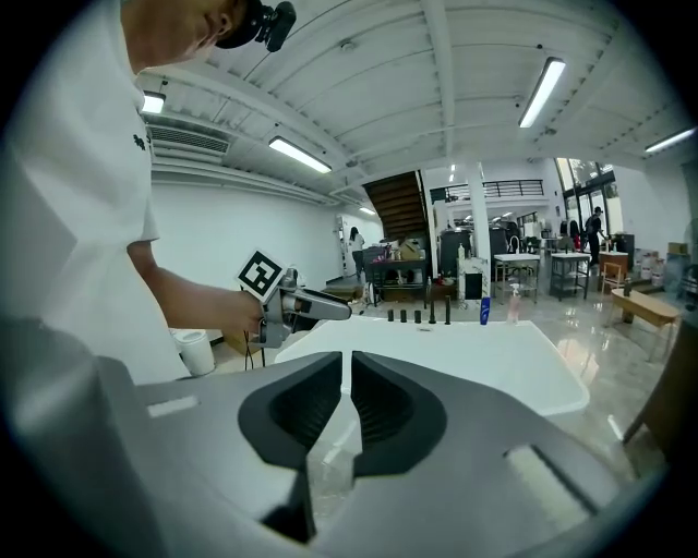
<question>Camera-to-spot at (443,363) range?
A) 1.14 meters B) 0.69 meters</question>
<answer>B) 0.69 meters</answer>
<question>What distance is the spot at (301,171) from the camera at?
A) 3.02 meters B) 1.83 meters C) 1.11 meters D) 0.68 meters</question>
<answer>A) 3.02 meters</answer>
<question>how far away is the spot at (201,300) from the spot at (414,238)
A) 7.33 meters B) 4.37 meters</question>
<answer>B) 4.37 meters</answer>
